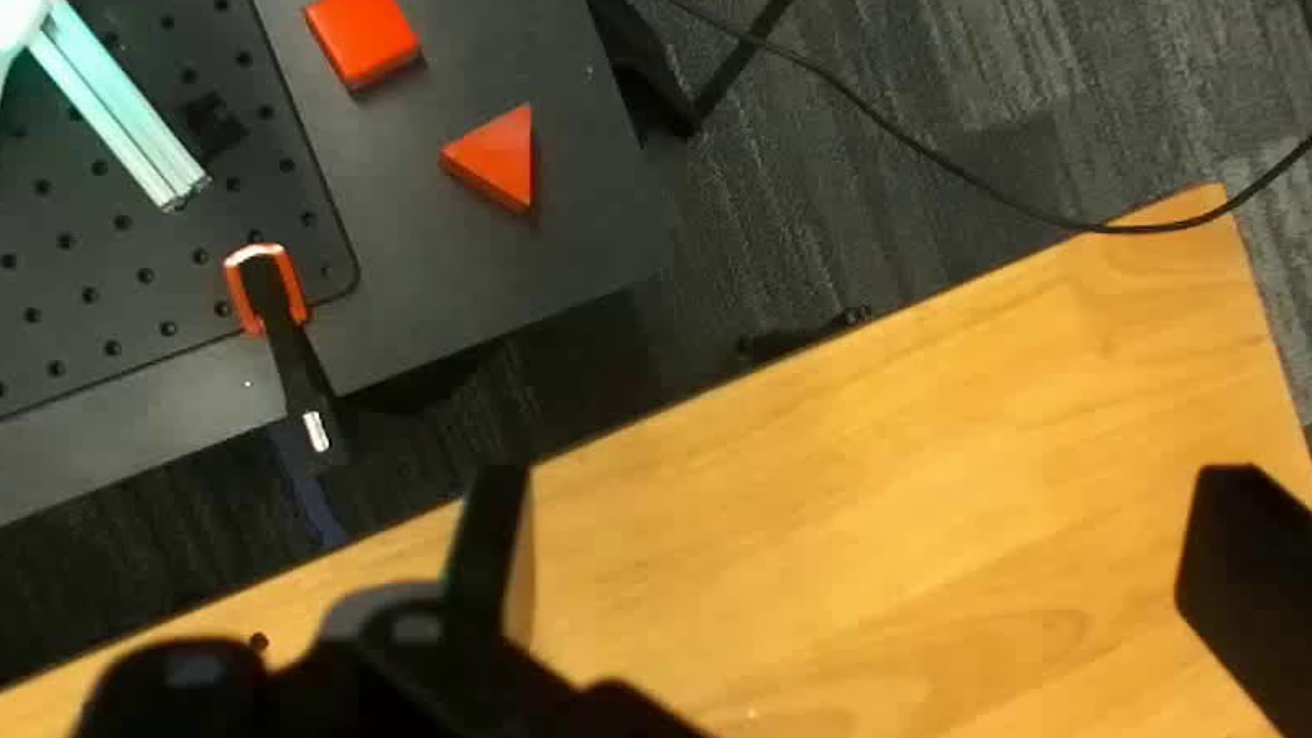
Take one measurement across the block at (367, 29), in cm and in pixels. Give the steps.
True size ≈ 4.0 cm
Endpoints: (325, 53), (401, 11)
Size in pixels = √((401 − 325)² + (53 − 11)²) = 87 px
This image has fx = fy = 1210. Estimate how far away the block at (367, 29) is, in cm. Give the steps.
Distance from the camera = focal length × true size ÷ size in pixels = 1210 × 4.0 ÷ 87 = 55.6 cm
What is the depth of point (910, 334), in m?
0.638
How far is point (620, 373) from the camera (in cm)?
136.4
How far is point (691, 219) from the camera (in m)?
1.369
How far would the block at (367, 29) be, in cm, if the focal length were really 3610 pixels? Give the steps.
Distance from the camera = focal length × true size ÷ size in pixels = 3610 × 4.0 ÷ 87 = 166.0 cm
